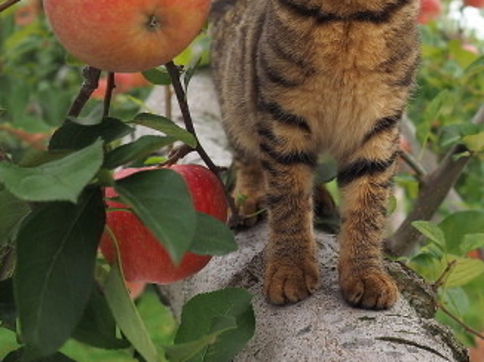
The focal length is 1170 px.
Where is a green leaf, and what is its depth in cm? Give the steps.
Position in the image: (57, 269)
Opposite edges: (34, 355), (86, 189)
Size in pixels = √((86 − 34)² + (355 − 189)²) = 174 px
True size ≈ 7.7 cm
Distance from the camera = focal length × true size ÷ size in pixels = 1170 × 7.7 ÷ 174 = 51.8 cm
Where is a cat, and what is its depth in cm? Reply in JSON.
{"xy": [327, 34], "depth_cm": 77.1}
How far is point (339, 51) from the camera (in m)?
0.772
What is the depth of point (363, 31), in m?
0.779
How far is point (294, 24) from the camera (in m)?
0.779
